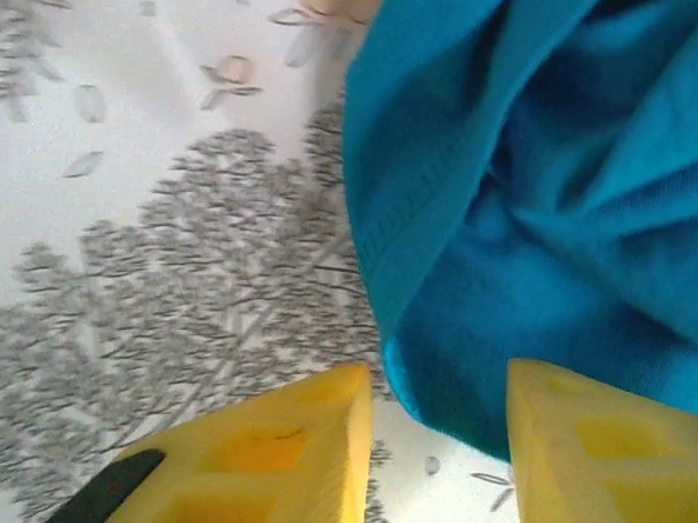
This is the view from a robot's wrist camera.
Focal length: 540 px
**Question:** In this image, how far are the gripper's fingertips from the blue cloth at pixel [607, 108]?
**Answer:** around 5.7 centimeters

